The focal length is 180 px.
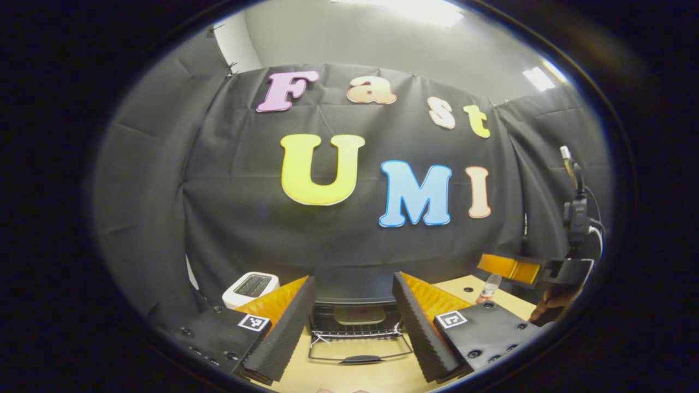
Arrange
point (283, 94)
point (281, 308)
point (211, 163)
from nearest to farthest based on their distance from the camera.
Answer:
point (281, 308), point (211, 163), point (283, 94)

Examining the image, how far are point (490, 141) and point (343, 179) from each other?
99.5cm

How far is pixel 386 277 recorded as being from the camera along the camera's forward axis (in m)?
0.522

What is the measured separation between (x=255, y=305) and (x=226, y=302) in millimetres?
432

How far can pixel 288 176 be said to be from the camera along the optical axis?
26.12 inches

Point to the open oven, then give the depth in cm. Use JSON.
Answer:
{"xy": [354, 305], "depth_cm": 36.4}

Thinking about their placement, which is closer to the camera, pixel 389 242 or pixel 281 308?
pixel 281 308

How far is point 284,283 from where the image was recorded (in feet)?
2.235

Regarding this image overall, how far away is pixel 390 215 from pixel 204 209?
0.853 meters

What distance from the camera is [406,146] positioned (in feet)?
2.433

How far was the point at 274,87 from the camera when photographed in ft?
2.228

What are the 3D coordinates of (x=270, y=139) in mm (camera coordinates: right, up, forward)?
(-348, 303, 667)

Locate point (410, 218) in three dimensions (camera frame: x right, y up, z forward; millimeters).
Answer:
(264, -91, 727)

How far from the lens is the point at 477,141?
782 mm

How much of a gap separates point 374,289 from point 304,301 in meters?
0.403

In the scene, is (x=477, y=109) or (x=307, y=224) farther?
(x=477, y=109)

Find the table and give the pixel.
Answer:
(377, 374)

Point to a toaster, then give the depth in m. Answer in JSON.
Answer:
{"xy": [250, 288], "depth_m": 0.414}

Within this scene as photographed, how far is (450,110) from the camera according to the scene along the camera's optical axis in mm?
766

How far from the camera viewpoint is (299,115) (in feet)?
2.277
